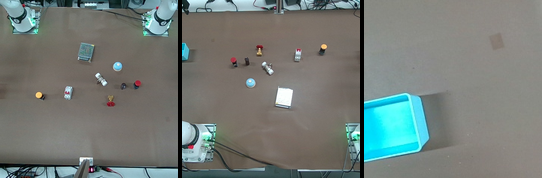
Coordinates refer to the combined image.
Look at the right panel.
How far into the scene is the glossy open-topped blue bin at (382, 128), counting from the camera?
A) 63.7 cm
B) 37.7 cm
A
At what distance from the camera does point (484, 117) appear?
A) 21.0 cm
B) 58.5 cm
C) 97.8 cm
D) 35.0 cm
B
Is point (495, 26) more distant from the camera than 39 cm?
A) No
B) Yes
B
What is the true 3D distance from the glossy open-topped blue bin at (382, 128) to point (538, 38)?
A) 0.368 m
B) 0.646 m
A
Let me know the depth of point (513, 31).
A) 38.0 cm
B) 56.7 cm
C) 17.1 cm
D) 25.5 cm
B
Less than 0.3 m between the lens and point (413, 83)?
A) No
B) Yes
A
